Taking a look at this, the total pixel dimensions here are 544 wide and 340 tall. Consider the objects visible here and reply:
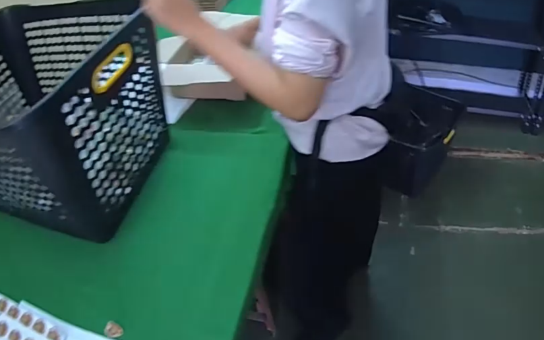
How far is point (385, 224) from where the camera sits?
1.694 metres

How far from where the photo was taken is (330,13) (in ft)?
1.772

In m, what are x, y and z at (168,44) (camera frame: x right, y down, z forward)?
(-0.316, -0.369, 1.179)

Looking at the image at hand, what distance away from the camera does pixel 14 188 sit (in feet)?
2.048

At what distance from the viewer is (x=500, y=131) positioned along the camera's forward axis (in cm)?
190.0

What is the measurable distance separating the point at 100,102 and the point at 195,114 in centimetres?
41.7

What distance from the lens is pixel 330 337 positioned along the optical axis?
4.334 ft

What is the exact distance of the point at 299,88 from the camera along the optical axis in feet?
2.015

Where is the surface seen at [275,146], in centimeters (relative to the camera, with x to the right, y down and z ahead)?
(0.8, -5.0, 89.4)

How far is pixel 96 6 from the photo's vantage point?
82.8 centimetres

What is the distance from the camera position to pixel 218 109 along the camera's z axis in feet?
3.453

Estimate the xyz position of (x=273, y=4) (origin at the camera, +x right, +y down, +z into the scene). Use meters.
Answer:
(-0.002, -0.242, 0.575)

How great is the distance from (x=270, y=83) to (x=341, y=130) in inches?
7.96

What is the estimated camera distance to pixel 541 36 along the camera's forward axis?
65.01 inches
